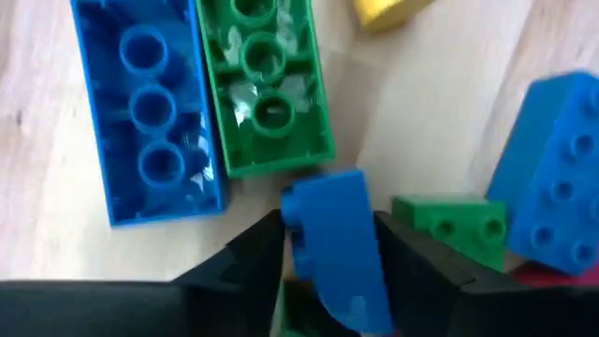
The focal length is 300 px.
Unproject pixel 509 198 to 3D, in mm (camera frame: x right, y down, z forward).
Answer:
(71, 10, 103)

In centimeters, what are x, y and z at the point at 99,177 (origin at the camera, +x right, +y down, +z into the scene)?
(-7.1, 0.2, 10.5)

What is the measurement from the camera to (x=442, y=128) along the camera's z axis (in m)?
0.115

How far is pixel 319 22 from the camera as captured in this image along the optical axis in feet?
0.353

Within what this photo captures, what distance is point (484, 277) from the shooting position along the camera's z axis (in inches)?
2.37

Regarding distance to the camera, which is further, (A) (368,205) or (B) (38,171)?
(B) (38,171)

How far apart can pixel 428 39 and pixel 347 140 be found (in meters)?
0.048

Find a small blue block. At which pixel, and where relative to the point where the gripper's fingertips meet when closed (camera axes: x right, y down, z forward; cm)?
(334, 238), offset (-0.2, -0.2, -3.1)

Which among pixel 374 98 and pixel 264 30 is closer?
pixel 264 30

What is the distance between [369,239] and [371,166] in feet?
0.138

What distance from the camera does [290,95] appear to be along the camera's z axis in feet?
0.299

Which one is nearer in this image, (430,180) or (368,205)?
(368,205)

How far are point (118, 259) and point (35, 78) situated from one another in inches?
2.67

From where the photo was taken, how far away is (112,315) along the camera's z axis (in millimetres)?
36

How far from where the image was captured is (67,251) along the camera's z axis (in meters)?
0.106

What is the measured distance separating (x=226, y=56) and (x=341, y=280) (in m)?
0.071

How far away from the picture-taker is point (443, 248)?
0.241ft

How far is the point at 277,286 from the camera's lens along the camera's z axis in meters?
0.089
